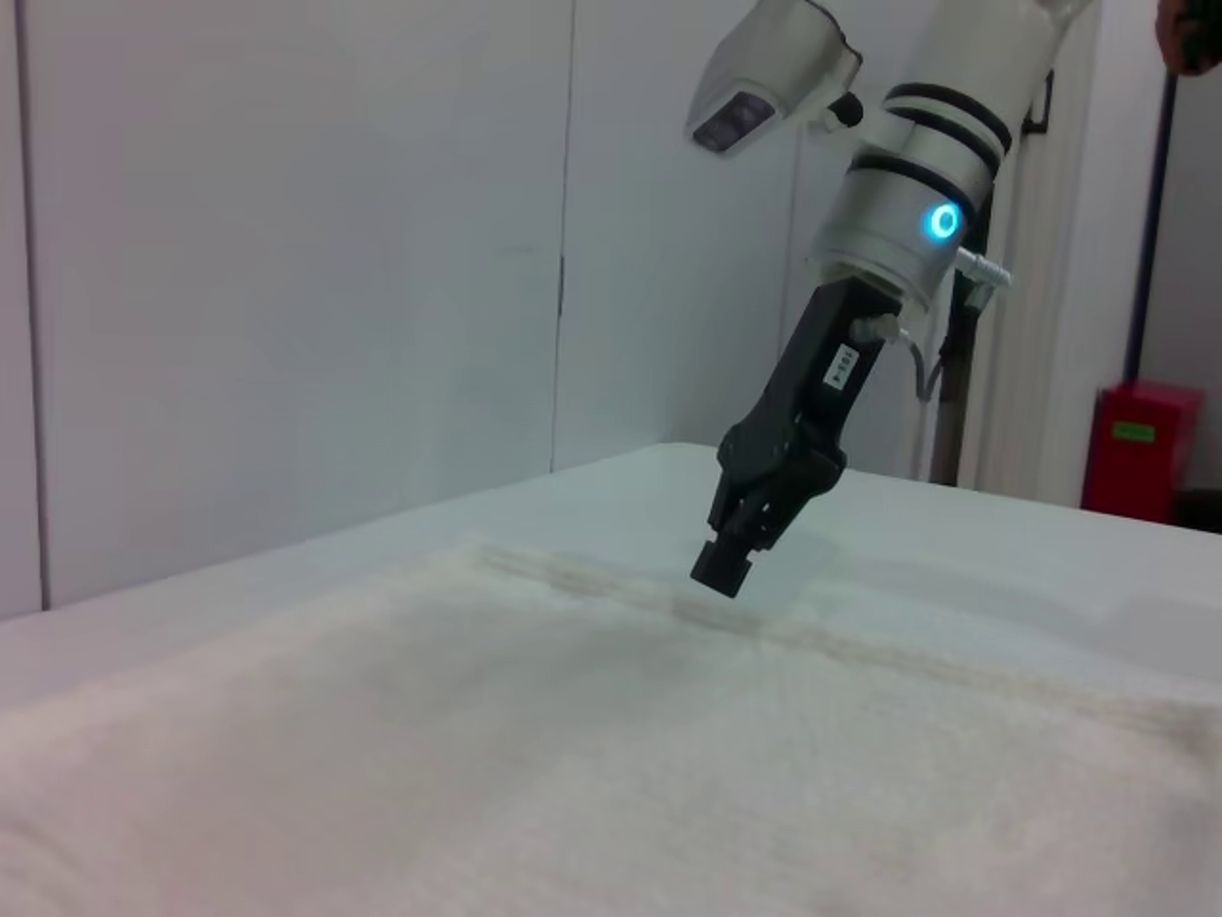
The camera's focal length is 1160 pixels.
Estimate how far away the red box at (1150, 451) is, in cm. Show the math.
Actual size ≈ 22.1 cm
Edge pixels: (1093, 442), (1189, 458)
Apparent size = sqrt((1189 - 1093)^2 + (458 - 442)^2) = 97 px
Distance from the camera = focal length * actual size / apparent size = 1160 * 22.1 / 97 = 264.3 cm
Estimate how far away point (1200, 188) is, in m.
2.59
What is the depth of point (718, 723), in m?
0.43
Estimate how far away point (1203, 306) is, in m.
2.63
